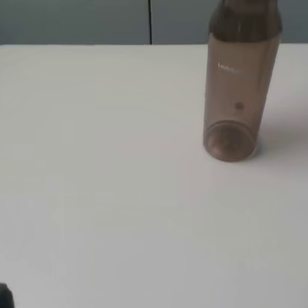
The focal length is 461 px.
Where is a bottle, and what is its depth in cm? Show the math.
Position in the image: (240, 79)
Endpoints: (206, 78), (270, 81)
Size in the image = √((270 - 206)² + (81 - 78)²) = 64 px
Physical size ≈ 6.1 cm
Depth = focal length × physical size / size in the image = 461 × 6.1 / 64 = 43.9 cm
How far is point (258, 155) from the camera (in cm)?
52.9
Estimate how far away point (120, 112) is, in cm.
57.5
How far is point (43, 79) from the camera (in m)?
0.617
